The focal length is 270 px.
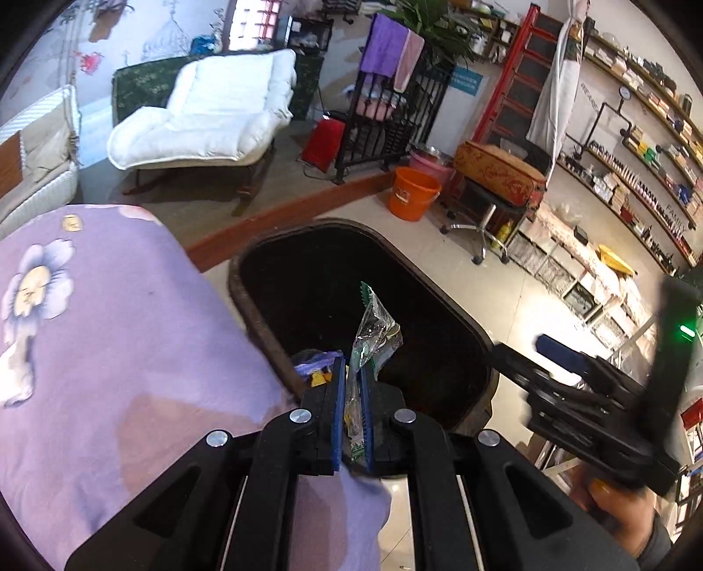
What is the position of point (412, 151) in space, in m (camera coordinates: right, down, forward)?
(0.408, -0.985, 1.624)

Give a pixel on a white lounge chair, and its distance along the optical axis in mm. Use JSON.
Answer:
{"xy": [211, 119], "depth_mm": 957}

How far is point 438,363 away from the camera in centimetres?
32.4

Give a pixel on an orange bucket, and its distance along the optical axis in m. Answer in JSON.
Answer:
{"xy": [413, 193], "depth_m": 1.409}

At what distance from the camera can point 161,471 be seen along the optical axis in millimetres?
93

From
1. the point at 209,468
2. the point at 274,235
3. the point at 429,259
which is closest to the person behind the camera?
the point at 209,468

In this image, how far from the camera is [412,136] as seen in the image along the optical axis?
67.23 inches

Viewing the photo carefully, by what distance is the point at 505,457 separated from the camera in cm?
5.5

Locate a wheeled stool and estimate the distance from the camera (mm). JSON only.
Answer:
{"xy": [492, 200], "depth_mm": 1198}

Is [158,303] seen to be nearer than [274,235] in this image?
Yes

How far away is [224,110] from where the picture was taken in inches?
43.73

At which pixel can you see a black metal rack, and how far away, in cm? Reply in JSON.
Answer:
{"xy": [391, 119], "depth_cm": 137.8}

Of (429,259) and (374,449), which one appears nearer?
(374,449)

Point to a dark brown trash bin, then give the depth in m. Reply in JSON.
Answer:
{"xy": [444, 299], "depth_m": 0.296}

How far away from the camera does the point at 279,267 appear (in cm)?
33.0

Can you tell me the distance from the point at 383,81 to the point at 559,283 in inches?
64.51

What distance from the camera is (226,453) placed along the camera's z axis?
0.194 feet

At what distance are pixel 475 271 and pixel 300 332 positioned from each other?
1.21 m

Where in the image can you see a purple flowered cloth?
[110, 352]

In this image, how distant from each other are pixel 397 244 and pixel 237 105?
121.3 cm

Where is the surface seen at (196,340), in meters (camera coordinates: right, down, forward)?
(-0.101, 0.029, 0.152)

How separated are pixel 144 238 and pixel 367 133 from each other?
4.899ft

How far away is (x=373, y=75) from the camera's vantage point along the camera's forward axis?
0.98 metres
